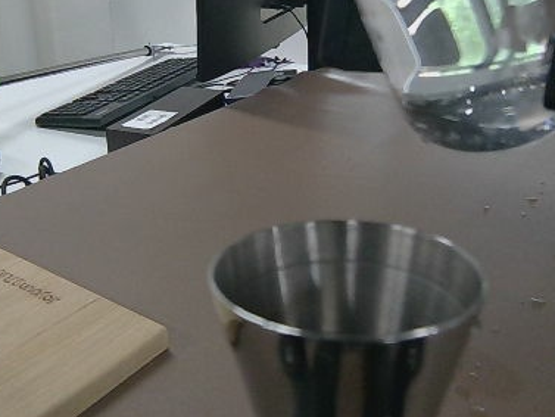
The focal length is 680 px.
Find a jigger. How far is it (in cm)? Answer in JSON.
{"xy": [348, 317], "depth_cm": 20.4}
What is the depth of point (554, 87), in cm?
13.2
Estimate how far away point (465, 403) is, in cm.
40.5
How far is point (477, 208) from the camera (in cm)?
64.6
